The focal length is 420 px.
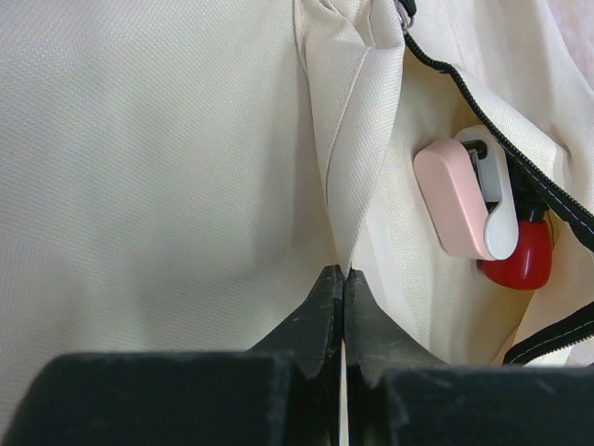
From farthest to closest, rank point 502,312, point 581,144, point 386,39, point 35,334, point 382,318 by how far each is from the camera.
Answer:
point 502,312
point 581,144
point 386,39
point 35,334
point 382,318

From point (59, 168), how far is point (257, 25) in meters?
0.08

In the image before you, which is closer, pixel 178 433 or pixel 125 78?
pixel 178 433

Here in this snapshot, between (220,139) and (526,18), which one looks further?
(526,18)

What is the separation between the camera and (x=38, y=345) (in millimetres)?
117

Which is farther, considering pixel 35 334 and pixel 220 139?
pixel 220 139

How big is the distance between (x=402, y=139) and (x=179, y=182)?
4.00 inches

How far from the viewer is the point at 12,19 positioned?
111mm

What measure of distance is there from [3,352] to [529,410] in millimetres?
125

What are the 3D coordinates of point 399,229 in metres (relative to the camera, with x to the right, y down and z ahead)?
(0.047, 0.003, 0.188)

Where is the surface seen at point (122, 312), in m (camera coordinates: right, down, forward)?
(-0.051, 0.026, 0.129)

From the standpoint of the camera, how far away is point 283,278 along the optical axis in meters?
0.16

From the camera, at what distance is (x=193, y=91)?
139 mm

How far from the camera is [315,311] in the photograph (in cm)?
10.1

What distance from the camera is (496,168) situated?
18.7 cm

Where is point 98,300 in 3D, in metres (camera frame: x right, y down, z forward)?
(-0.056, 0.022, 0.126)

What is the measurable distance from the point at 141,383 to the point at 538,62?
224mm

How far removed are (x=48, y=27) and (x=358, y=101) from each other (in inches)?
3.44

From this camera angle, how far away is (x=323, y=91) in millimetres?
146

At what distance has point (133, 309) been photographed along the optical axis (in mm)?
131

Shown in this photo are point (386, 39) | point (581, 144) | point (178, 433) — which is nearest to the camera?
point (178, 433)

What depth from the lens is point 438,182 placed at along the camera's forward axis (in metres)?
0.19

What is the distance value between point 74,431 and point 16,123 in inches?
4.15
